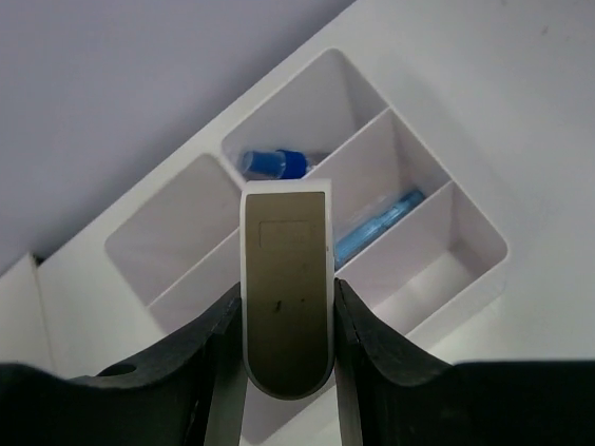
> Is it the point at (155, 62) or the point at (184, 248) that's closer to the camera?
the point at (184, 248)
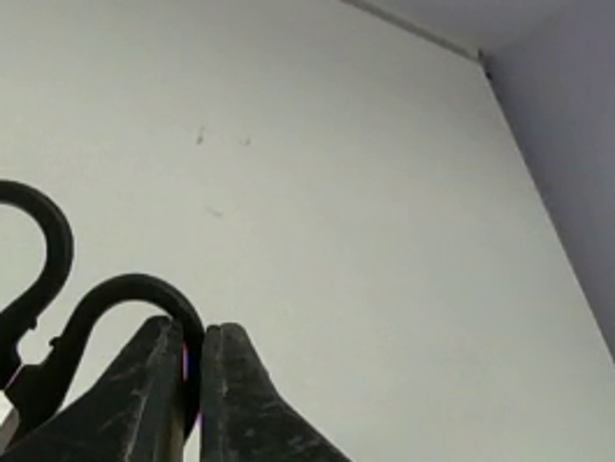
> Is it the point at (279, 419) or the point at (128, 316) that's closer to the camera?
the point at (279, 419)
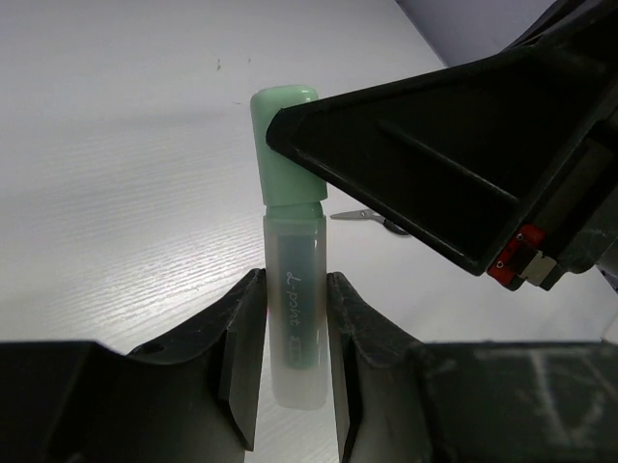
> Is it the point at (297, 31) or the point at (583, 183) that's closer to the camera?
the point at (583, 183)
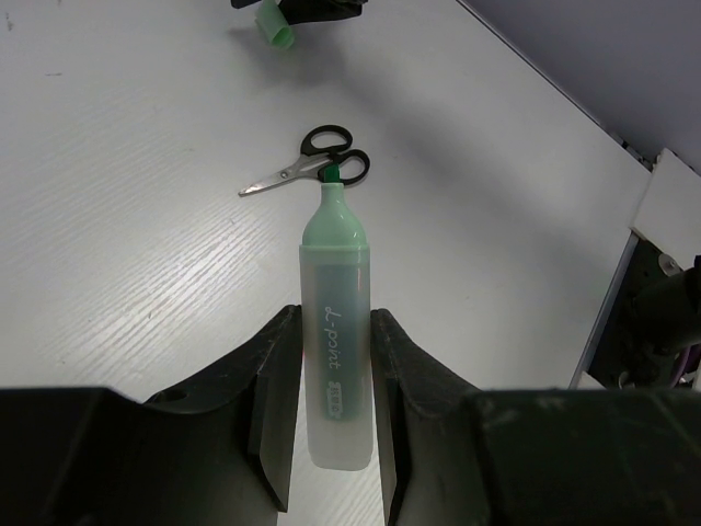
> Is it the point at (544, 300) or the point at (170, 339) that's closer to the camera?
the point at (170, 339)
